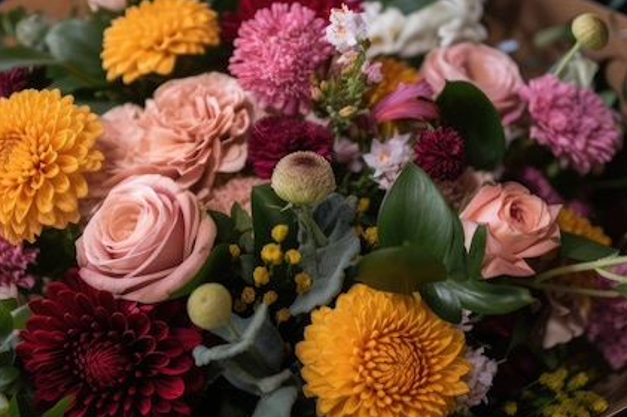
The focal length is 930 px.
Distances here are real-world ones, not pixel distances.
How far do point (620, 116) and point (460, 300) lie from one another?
12.9 inches

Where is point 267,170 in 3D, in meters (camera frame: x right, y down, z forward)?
(-0.03, -0.02, 0.59)

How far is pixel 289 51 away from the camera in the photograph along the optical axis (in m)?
0.60

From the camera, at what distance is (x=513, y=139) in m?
0.73

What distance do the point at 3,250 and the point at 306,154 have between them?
0.71 feet

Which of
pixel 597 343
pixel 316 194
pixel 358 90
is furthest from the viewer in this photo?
pixel 597 343

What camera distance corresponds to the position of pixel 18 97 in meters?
0.57

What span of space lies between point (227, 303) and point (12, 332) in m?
0.16

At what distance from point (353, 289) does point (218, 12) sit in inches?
12.6

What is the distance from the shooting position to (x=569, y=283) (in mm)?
657

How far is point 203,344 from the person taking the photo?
55cm

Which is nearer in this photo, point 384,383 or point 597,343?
point 384,383

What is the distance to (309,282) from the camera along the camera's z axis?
55 cm

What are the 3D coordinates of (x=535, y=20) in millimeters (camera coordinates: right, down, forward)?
(202, -172, 851)

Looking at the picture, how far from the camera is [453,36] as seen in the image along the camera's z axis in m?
0.79

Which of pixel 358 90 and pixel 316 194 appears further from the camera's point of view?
pixel 358 90

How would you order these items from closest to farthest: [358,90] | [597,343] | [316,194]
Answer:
[316,194], [358,90], [597,343]

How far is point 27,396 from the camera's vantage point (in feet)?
1.80

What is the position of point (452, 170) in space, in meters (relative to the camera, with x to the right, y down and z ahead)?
(0.09, -0.02, 0.60)

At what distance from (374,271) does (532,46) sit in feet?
1.37

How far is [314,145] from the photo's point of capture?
591 mm

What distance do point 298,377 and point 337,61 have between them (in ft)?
0.69
